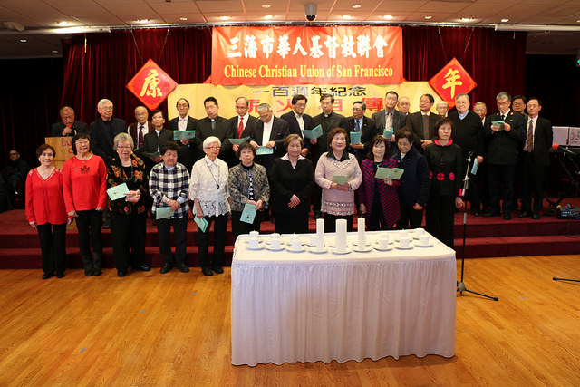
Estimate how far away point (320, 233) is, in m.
2.96
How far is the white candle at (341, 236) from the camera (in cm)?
293.6
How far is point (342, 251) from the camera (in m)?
2.94
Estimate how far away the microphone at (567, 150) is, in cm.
498.2
